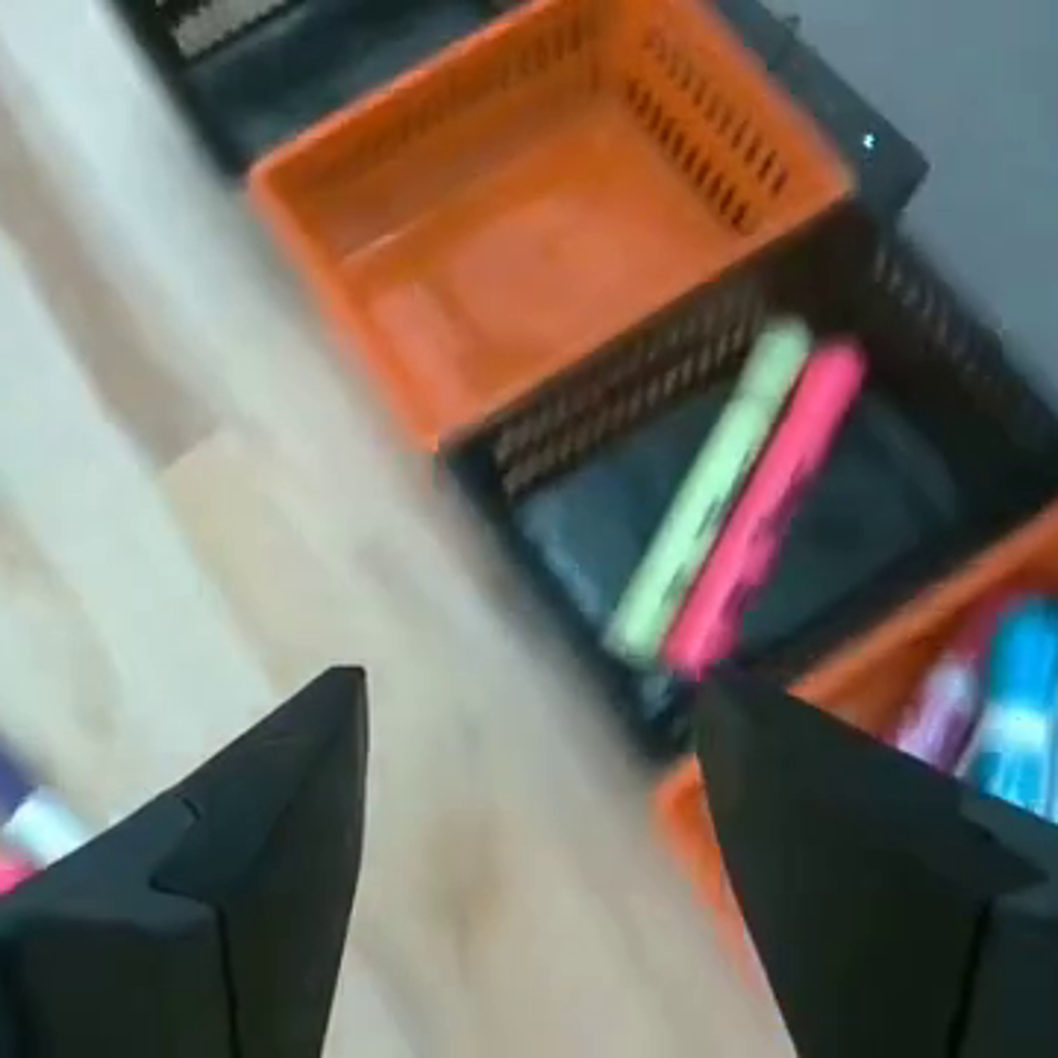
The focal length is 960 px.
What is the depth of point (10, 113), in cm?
38.6
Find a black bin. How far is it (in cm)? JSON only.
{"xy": [956, 454], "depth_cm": 30.1}
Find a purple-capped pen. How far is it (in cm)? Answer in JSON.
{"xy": [42, 827], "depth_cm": 30.4}
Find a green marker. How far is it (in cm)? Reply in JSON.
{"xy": [774, 365], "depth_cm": 31.4}
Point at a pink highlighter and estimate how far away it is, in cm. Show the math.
Location: (742, 559)
Opposite edges: (683, 674), (848, 343)
Apparent span = √((848 − 683)² + (674 − 343)²) = 370 px
True span ≈ 12.2 cm
Depth = focal length × true span ÷ apparent span = 960 × 12.2 ÷ 370 = 31.7 cm
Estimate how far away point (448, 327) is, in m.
0.341
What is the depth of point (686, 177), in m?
0.342
